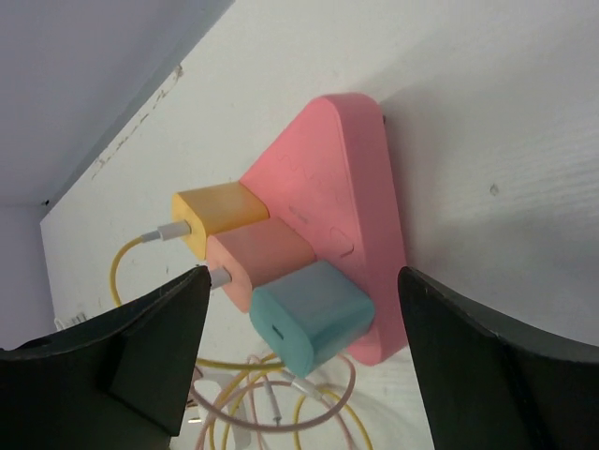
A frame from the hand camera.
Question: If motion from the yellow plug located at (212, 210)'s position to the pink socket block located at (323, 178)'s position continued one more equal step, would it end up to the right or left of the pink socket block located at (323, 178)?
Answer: Right

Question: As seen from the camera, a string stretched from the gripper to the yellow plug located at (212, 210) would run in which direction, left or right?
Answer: Left

